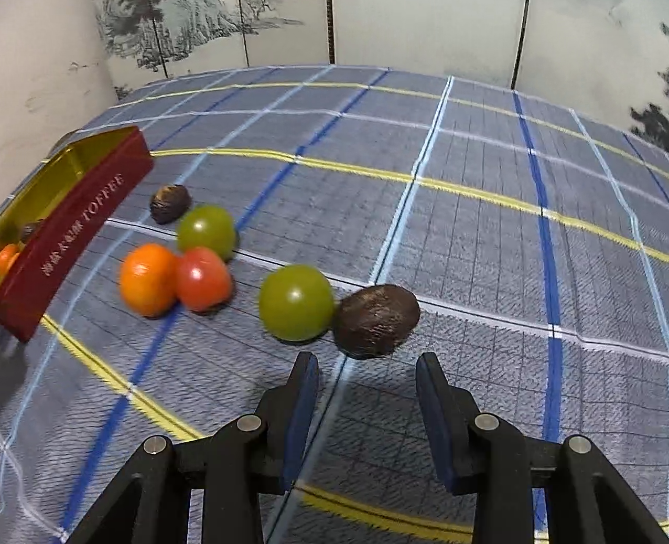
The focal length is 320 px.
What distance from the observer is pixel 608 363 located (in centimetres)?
12.6

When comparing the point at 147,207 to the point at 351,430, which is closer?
the point at 351,430

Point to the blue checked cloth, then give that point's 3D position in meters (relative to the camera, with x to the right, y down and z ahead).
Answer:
(473, 237), at (0.090, -0.023, 0.196)

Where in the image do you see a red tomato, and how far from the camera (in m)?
(203, 278), 0.158 m

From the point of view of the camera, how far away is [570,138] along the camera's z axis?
0.30 metres

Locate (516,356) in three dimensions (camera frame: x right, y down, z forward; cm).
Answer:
(9.2, 4.3, 14.0)

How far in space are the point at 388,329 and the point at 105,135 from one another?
0.39 metres

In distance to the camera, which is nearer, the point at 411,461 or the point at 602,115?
the point at 411,461

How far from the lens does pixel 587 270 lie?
0.17m

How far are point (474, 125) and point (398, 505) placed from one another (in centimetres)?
35.4

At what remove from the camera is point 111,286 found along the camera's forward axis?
0.20 m

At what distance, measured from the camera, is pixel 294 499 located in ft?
0.36

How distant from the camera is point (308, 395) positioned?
0.328 ft

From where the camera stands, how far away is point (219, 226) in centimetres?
18.3

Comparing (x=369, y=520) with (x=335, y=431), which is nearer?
(x=369, y=520)

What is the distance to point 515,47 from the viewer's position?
0.56 metres

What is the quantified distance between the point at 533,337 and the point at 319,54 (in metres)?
0.96

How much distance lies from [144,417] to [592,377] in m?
0.24

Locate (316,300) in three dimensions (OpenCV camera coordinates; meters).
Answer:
(-0.008, 0.013, 0.141)
